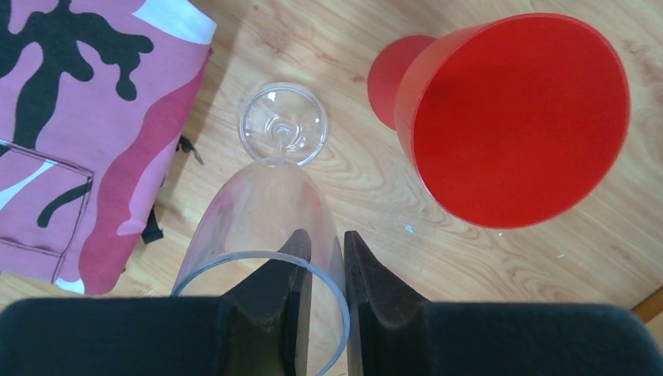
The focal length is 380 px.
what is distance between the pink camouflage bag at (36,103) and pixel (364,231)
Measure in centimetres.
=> about 25.1 cm
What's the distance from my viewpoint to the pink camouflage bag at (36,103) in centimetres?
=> about 22.8 cm
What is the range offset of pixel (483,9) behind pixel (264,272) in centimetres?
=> about 18.4 cm
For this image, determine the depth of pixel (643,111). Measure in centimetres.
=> about 30.8 cm
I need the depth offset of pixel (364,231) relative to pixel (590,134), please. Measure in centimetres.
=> about 18.0 cm
